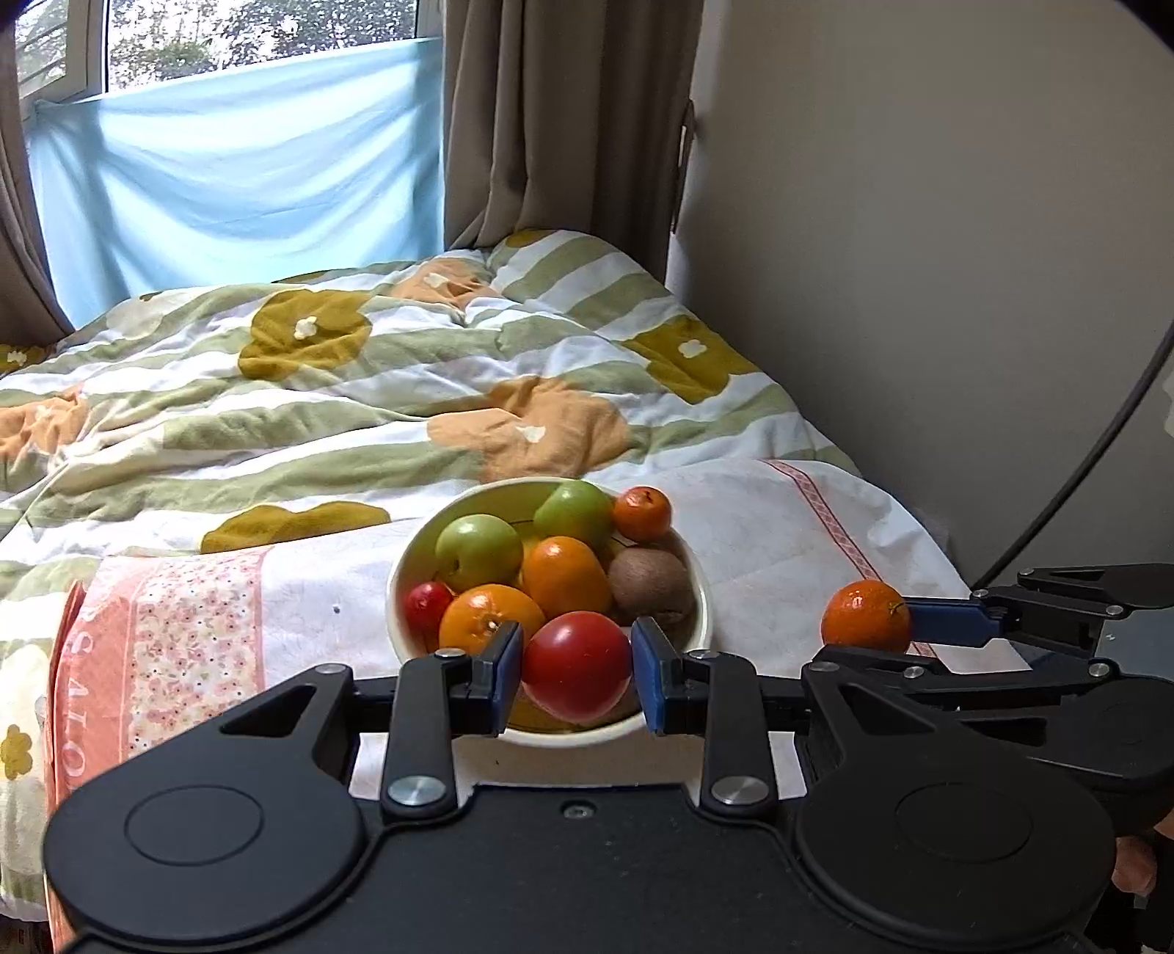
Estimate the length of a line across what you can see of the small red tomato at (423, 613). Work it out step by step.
Physical size ≈ 3.4 cm
Edge pixels: (415, 635), (435, 581)
Size in pixels = √((435 − 415)² + (635 − 581)²) = 58 px
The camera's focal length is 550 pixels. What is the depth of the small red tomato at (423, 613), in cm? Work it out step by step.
Depth = focal length × physical size ÷ size in pixels = 550 × 3.4 ÷ 58 = 32.2 cm
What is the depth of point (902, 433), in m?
0.867
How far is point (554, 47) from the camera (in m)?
0.856
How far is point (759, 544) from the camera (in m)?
0.423
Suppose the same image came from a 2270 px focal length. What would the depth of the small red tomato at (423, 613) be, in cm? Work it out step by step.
Depth = focal length × physical size ÷ size in pixels = 2270 × 3.4 ÷ 58 = 133.1 cm
